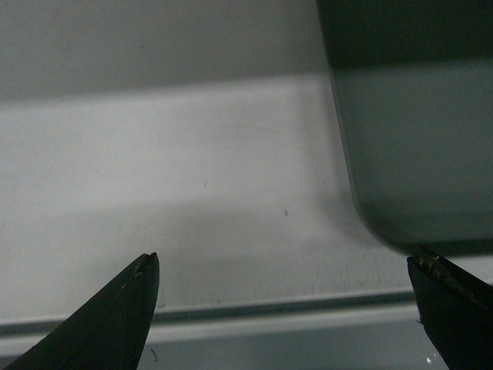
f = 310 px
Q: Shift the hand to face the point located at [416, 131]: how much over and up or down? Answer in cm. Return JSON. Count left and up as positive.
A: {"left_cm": -8, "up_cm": 1}
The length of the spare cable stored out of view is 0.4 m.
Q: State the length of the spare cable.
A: The spare cable is 0.4 m long.
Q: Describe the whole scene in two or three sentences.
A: The view is dim and out of focus, looking at a pale grey-white surface with a few tiny dark specks. A dark grey-green panel with a rounded lower-left corner fills much of the right side, and a dark line runs across the lower part of the view. Two black gripper fingers point inward from the bottom corners.
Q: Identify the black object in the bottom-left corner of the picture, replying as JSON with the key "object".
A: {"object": "gripper finger"}
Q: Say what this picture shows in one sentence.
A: A blurry close-up shows a pale, flat surface with a dark grey-green panel at the right and two black gripper fingers at the bottom corners.
